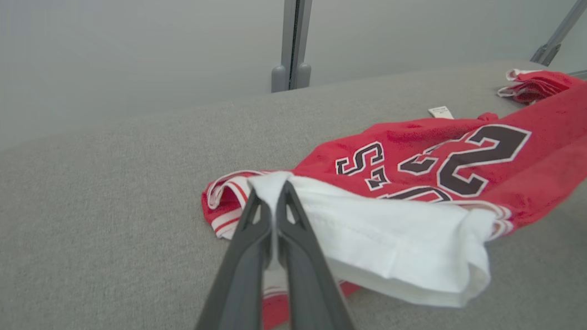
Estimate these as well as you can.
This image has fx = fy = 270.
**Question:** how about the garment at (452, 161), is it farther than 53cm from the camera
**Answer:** No

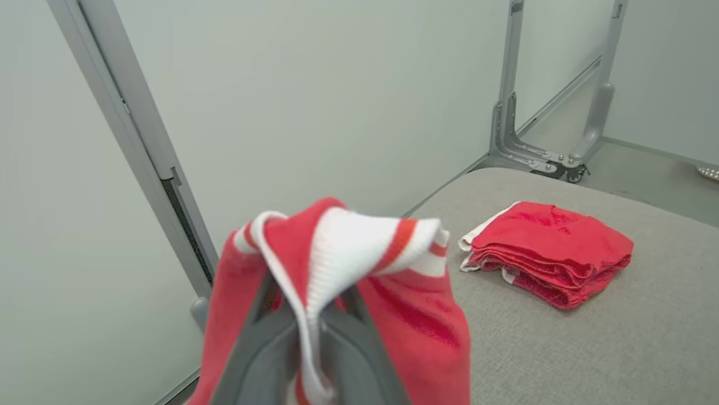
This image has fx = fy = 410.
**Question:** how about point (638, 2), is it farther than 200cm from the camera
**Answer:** No

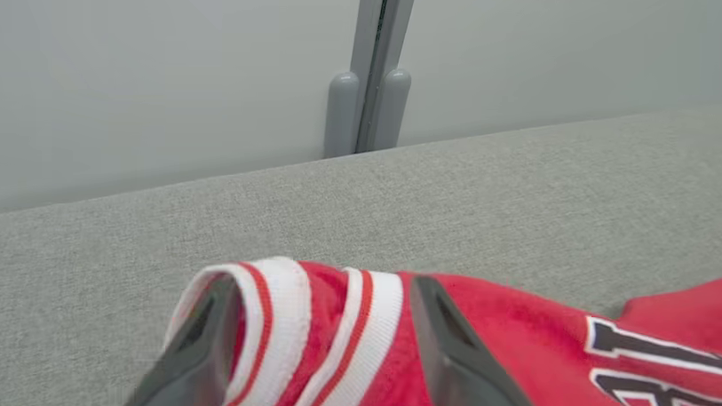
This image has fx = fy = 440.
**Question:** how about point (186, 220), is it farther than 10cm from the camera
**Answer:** Yes

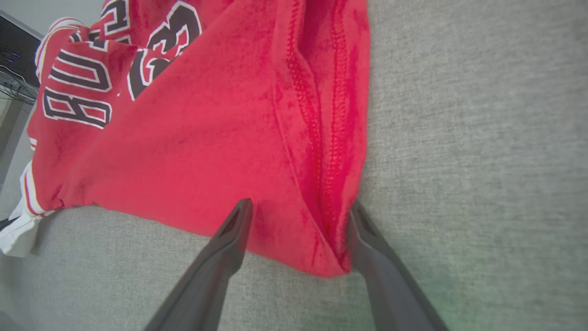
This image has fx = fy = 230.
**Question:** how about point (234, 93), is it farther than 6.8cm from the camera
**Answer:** Yes

